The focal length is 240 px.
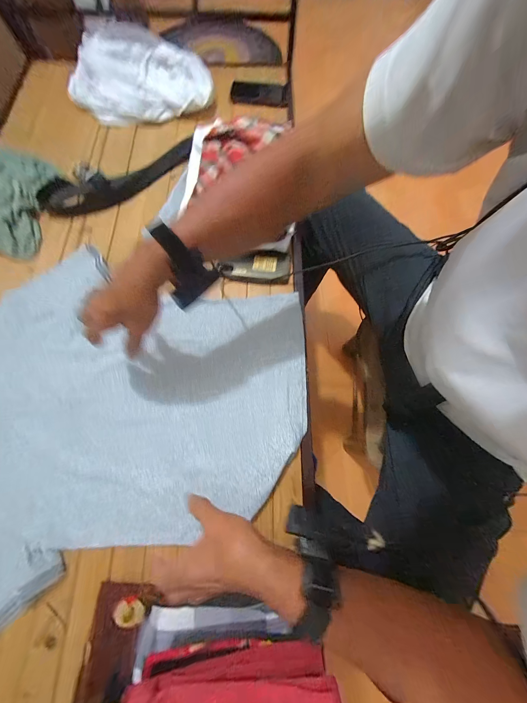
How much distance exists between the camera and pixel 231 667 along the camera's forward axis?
0.255m

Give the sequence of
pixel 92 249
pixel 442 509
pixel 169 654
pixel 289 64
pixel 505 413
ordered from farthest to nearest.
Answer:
pixel 289 64 > pixel 92 249 > pixel 442 509 > pixel 169 654 > pixel 505 413

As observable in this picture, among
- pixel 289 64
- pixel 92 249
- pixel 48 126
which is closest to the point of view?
pixel 92 249

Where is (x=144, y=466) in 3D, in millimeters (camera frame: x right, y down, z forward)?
(-200, 194, 401)

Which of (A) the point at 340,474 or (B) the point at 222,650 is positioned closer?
(B) the point at 222,650

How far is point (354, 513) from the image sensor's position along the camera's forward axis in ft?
2.208

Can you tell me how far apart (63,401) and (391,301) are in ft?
2.112

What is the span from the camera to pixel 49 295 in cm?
48.0

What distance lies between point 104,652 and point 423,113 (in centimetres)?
69.5

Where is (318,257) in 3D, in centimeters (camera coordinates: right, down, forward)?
(12.9, -22.0, 55.8)

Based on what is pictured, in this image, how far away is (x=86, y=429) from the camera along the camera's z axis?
414 mm

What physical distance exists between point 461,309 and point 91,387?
0.548 meters

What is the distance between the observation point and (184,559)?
262mm

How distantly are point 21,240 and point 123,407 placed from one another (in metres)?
0.444

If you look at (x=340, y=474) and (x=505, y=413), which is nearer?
(x=505, y=413)

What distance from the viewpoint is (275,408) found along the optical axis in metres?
0.426

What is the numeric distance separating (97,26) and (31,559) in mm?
1288

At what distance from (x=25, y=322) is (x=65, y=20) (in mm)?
911

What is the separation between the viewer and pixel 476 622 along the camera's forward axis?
20.7cm

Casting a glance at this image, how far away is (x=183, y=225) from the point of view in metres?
0.264

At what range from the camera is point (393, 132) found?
188 mm

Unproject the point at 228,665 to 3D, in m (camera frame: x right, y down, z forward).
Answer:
(-0.039, 0.344, 0.261)

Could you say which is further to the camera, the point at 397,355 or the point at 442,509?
the point at 397,355
